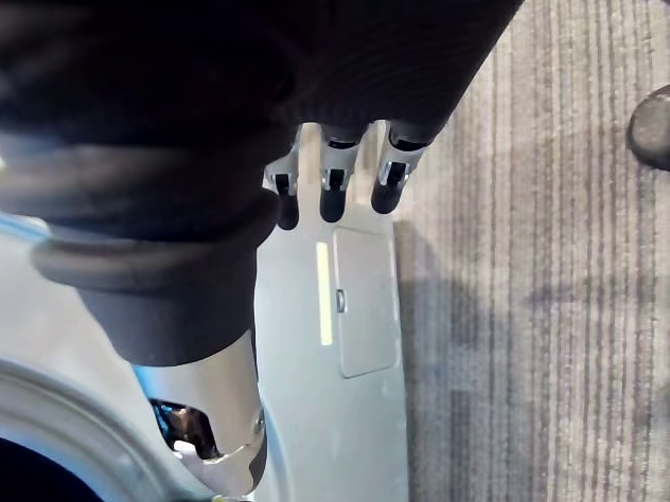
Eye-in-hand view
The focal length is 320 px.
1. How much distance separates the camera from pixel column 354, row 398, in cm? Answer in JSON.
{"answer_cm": 31.8}
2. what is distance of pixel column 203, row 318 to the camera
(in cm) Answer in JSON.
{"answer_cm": 6.0}
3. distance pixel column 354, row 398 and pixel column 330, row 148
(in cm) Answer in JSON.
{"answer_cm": 26.3}
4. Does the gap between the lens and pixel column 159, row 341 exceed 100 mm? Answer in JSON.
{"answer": false}
